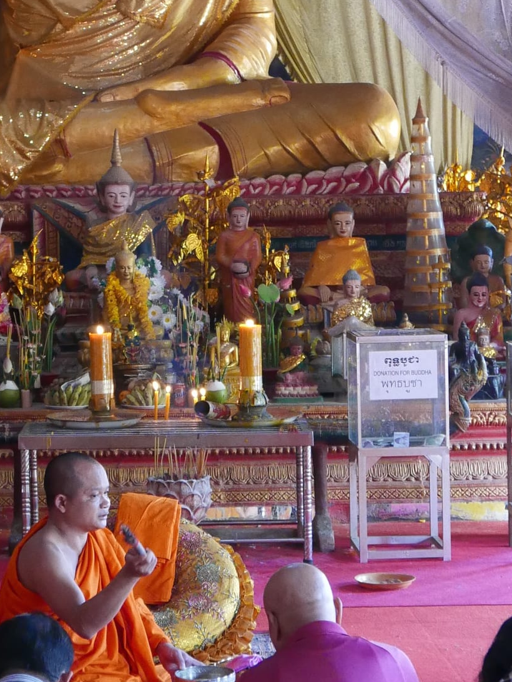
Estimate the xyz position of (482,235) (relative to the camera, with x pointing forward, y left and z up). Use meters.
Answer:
(8.94, -1.19, 0.56)

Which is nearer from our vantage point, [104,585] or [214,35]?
[104,585]

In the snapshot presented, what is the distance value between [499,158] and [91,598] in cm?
527

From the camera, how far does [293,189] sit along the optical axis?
9048mm

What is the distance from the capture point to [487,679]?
3.70 m

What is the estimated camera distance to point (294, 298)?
334 inches

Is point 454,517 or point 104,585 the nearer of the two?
point 104,585

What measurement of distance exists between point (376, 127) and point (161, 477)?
9.75 feet

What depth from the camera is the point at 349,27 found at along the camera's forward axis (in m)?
10.6

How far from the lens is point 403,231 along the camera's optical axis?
8992 millimetres

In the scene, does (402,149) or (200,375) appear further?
(402,149)

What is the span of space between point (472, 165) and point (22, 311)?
314cm

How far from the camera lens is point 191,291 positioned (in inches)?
342

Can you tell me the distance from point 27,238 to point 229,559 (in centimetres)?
377

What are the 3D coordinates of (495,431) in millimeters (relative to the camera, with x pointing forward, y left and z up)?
(7920, -1109, -417)

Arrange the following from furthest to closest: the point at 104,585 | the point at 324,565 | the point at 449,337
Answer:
the point at 449,337 > the point at 324,565 > the point at 104,585

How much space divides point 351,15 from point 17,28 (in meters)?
2.15

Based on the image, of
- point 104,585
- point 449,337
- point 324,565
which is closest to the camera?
point 104,585

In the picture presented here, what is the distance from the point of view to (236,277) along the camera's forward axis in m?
8.50

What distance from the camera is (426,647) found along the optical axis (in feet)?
19.0

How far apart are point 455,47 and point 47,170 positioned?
7.56ft

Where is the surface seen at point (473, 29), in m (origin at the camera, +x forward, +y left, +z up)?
(8.75, -1.13, 1.63)

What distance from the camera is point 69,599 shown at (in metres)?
4.54
